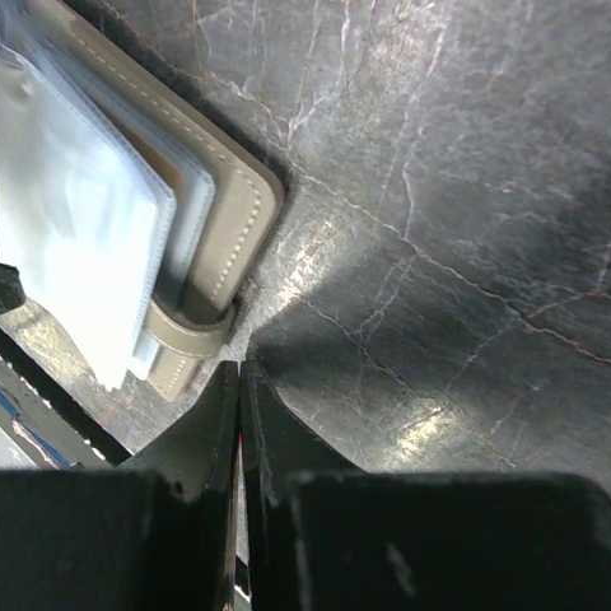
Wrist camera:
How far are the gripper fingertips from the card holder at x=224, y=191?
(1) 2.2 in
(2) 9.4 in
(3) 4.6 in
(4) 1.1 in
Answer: 1
